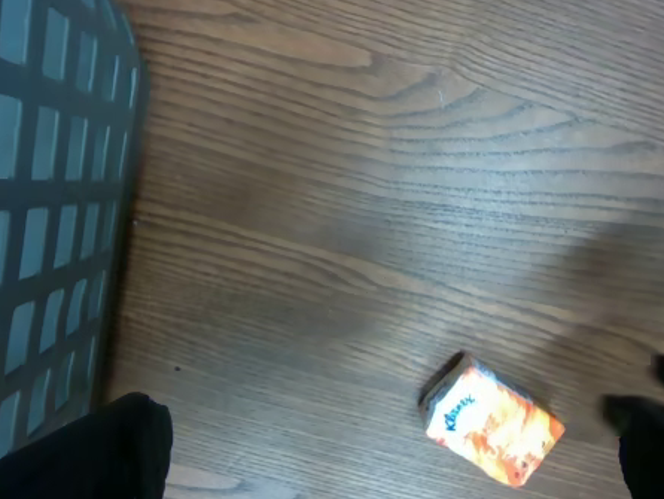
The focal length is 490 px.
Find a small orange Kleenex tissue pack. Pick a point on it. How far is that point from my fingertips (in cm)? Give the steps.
Where the fingertips would meet: pixel (386, 424), depth ≈ 9.5 cm
Small orange Kleenex tissue pack: pixel (486, 420), depth ≈ 29.4 cm
Forward = object depth - fingertip depth = 29.4 - 9.5 = 19.9 cm
Right of the fingertips ≈ 5.8 cm
Down from the fingertips ≈ 6.8 cm
Distance = √(forward² + right² + down²) = √(19.9² + 5.8² + 6.8²) = 21.8 cm
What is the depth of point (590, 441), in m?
0.327
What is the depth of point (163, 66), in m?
0.285
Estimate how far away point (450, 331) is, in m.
0.313
